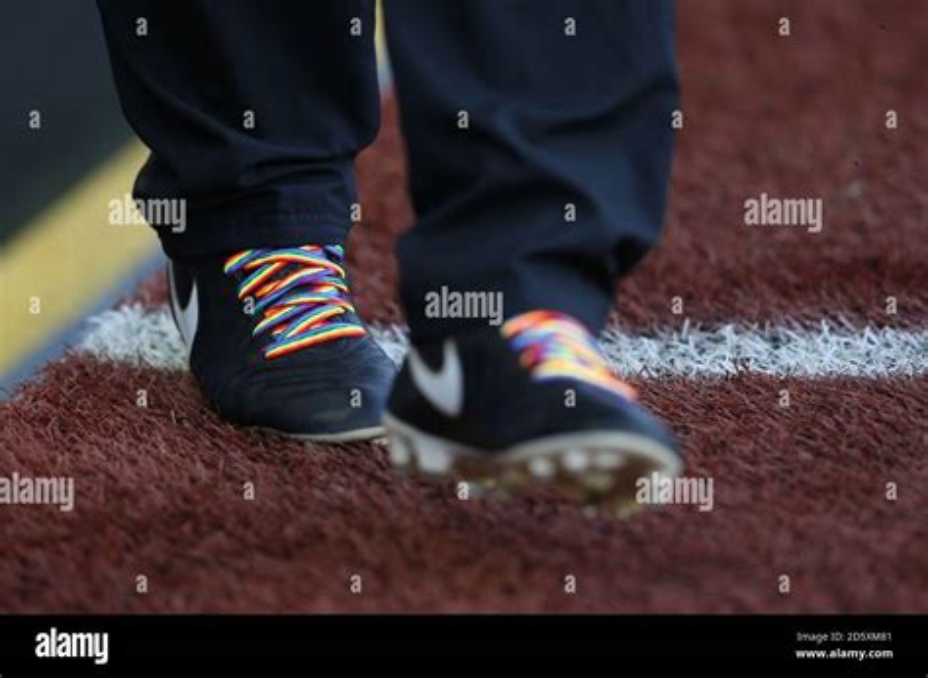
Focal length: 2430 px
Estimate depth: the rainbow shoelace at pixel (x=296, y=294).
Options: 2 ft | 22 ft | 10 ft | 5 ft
5 ft
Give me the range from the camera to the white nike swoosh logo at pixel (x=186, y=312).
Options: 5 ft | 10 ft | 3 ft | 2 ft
5 ft
